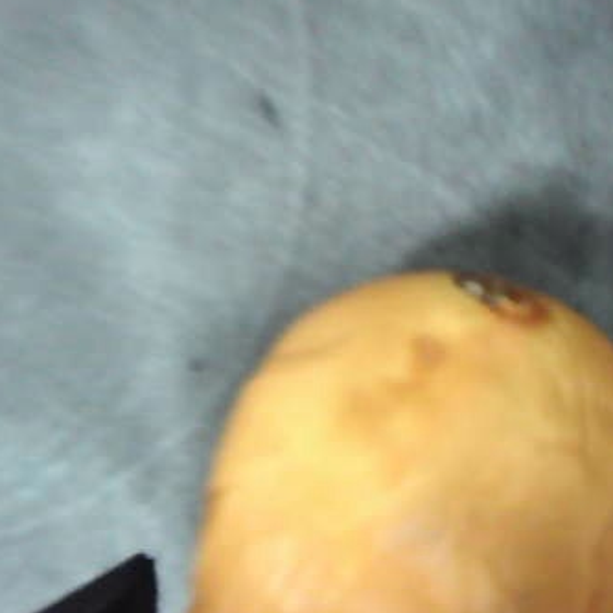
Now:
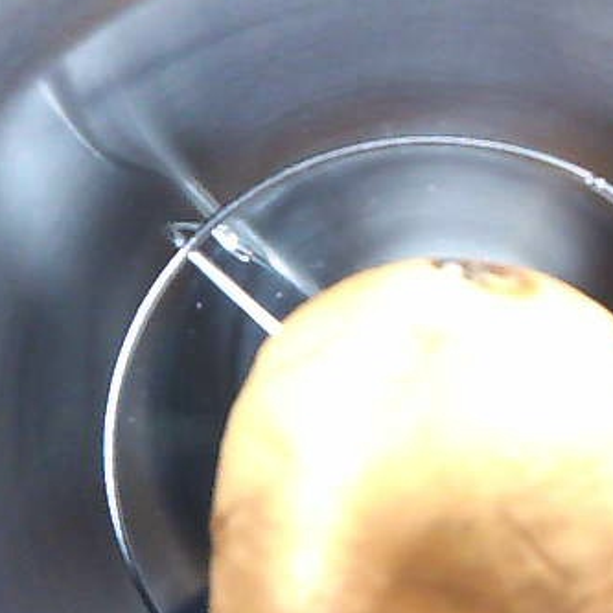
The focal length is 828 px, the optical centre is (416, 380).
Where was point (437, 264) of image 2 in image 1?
moved
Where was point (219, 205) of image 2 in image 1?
out of view
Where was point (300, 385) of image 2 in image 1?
moved
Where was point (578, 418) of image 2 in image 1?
moved
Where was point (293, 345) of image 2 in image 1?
moved
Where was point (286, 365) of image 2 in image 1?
moved
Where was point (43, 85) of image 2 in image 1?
out of view
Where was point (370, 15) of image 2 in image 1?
out of view
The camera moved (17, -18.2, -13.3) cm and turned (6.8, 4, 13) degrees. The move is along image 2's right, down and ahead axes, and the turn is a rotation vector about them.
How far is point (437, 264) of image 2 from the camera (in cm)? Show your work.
In image 1: it moved, so can't triangulate
Depth ≈ 8.4 cm
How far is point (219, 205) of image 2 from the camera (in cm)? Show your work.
In image 1: out of view, so can't triangulate
Depth ≈ 17.1 cm
